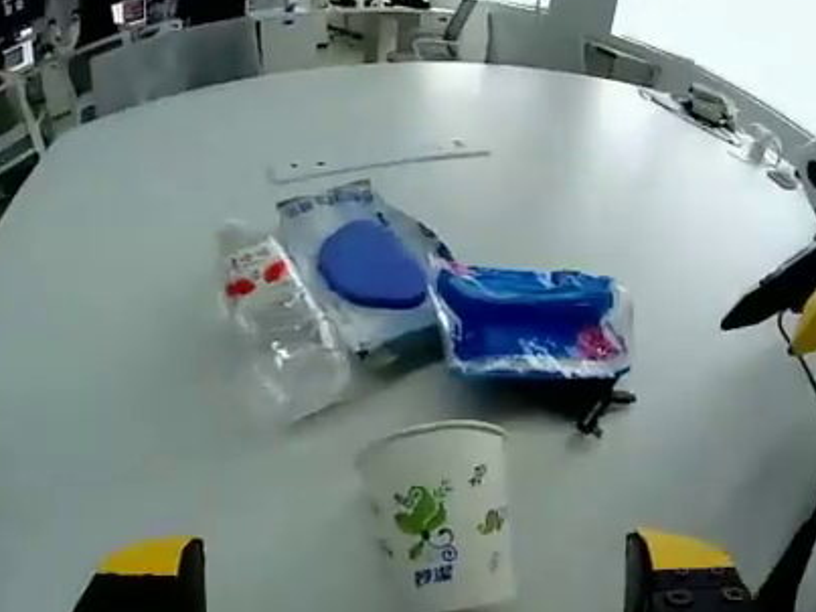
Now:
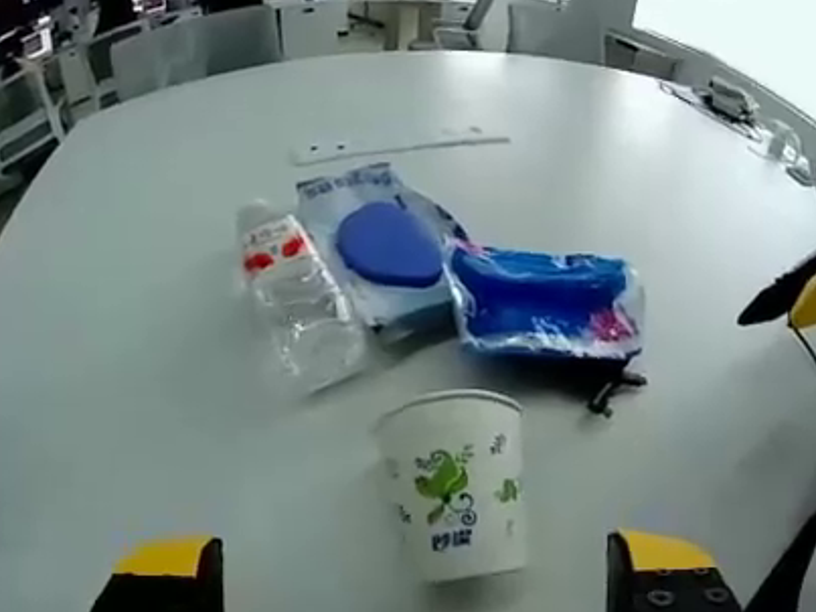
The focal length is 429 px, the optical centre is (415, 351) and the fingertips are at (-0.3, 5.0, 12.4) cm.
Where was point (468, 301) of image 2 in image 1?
[454, 324]
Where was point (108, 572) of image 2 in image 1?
[91, 574]
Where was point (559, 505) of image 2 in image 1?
[550, 529]
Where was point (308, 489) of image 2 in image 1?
[293, 521]
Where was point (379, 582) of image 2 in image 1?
out of view
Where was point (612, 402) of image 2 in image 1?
[602, 421]
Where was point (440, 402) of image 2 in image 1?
[420, 435]
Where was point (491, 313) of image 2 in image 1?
[477, 335]
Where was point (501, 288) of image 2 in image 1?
[487, 310]
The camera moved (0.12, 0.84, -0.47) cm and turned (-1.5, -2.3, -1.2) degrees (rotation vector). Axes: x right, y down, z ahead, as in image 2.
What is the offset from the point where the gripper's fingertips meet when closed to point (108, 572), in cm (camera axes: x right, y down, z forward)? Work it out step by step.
Match in image 1: (91, 574)
Lens distortion: too large to triangulate
Depth ~ 17.1 cm
Right of the camera ~ -17.4 cm
Down from the camera ~ 12.5 cm
From the fingertips = (right, down, depth) - fingertips = (-17.4, 12.5, 17.1) - (-0.3, 5.0, 12.4) = (-17.1, 7.5, 4.7) cm
Between the fingers? no
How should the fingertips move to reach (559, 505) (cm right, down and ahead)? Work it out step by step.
Match in image 1: (550, 529)
Lens distortion: too large to triangulate
Depth ~ 22.2 cm
Right of the camera ~ 8.1 cm
Down from the camera ~ 8.7 cm
From the fingertips = (right, down, depth) - fingertips = (8.1, 8.7, 22.2) - (-0.3, 5.0, 12.4) = (8.4, 3.7, 9.8) cm
Between the fingers? no
